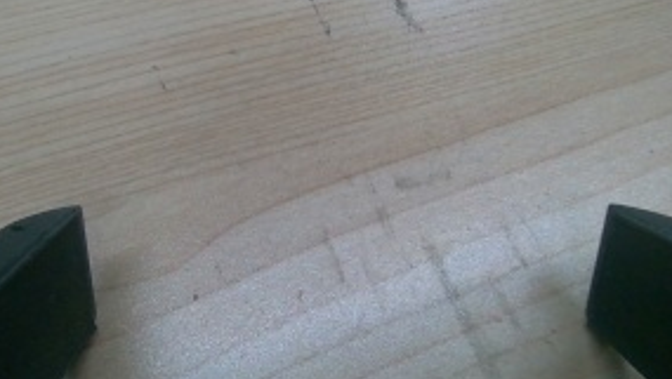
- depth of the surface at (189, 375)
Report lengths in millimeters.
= 90
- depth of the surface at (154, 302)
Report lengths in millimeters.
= 95
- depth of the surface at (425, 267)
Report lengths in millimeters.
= 103
